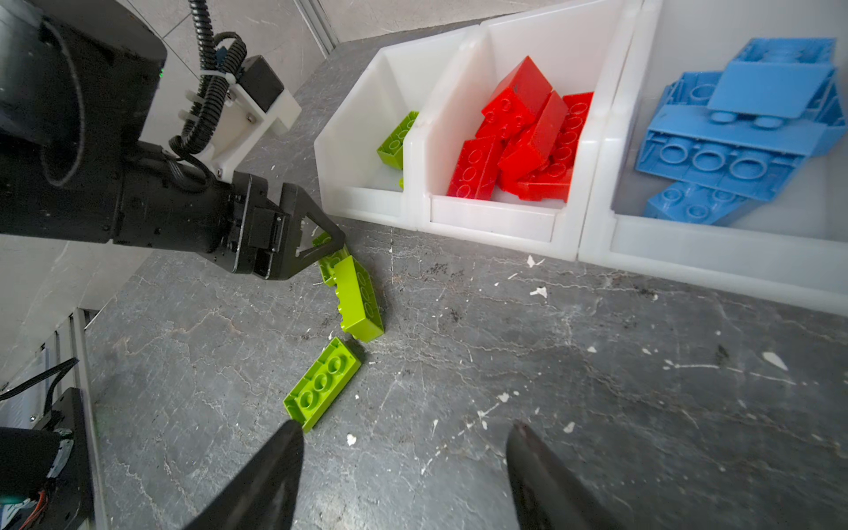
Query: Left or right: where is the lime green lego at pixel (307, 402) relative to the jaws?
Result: left
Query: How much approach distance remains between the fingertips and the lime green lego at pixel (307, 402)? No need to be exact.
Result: 10 cm
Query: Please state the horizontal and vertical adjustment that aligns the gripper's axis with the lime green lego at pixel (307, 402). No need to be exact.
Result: 8 cm left, then 11 cm down
